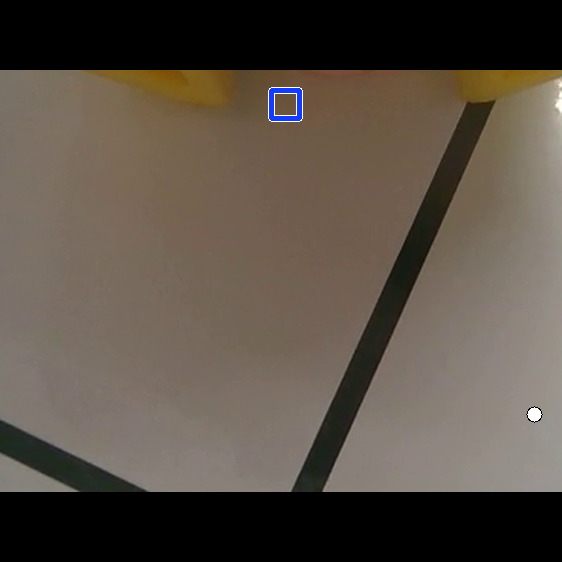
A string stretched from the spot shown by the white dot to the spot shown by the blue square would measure 6 cm.
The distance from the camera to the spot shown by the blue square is 9 cm.
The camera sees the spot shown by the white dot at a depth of 8 cm.
